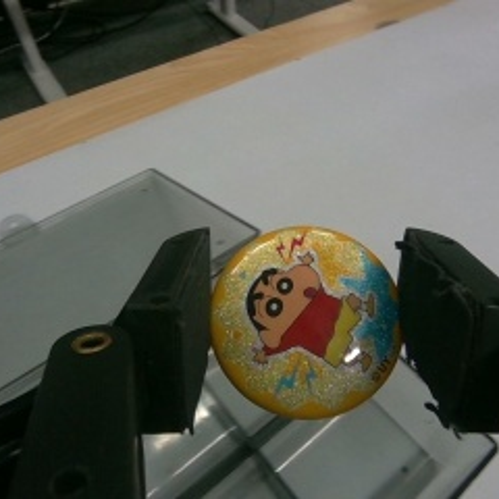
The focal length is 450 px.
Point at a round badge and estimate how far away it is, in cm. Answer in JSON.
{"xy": [304, 298], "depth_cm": 8.9}
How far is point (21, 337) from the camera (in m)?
0.23
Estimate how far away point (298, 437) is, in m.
0.20
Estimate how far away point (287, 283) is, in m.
0.09
